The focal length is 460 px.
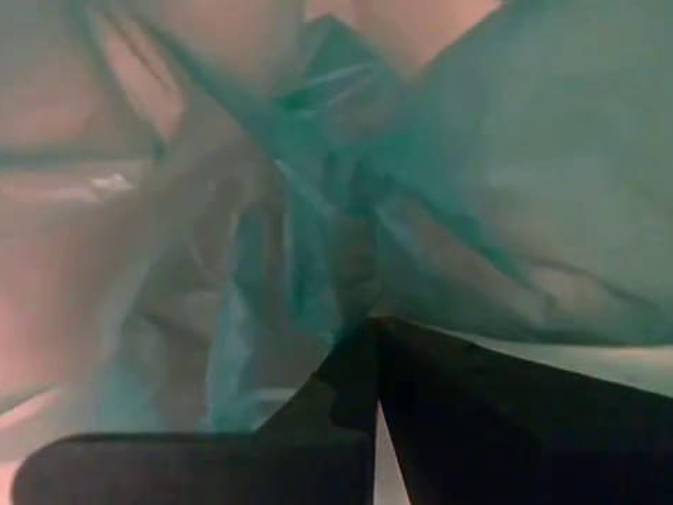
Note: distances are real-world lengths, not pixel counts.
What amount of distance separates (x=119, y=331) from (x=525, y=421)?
99 millimetres

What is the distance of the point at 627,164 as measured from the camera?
109mm

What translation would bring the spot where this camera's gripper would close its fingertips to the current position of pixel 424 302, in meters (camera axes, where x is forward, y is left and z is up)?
(0.009, -0.014, 0.006)

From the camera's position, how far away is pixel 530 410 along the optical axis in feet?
0.177

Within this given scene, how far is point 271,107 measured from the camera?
0.364 ft

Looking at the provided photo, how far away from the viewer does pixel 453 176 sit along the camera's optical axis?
111mm

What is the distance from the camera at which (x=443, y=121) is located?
0.358ft

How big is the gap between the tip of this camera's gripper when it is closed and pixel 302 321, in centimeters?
2.0

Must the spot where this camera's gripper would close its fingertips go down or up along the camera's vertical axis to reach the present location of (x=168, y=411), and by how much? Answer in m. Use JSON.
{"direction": "down", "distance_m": 0.021}

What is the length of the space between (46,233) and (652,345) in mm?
155

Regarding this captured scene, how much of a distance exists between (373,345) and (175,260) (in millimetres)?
56

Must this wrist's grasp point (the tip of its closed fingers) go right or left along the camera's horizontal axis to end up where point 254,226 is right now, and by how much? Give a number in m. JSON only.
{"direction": "left", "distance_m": 0.029}

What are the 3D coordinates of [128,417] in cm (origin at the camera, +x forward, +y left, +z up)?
(11.3, 5.3, -4.2)

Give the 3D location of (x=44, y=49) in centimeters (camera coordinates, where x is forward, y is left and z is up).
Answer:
(10.2, 6.7, 4.7)

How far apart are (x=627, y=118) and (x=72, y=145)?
13.2 centimetres

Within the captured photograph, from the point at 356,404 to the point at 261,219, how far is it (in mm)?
60

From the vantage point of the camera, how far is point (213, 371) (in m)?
0.114

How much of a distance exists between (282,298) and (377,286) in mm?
25

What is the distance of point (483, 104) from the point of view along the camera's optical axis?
0.351 ft

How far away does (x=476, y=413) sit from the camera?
65mm

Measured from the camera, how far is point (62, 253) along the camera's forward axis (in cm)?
11.1

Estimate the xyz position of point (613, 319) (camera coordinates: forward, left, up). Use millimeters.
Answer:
(116, -70, -17)
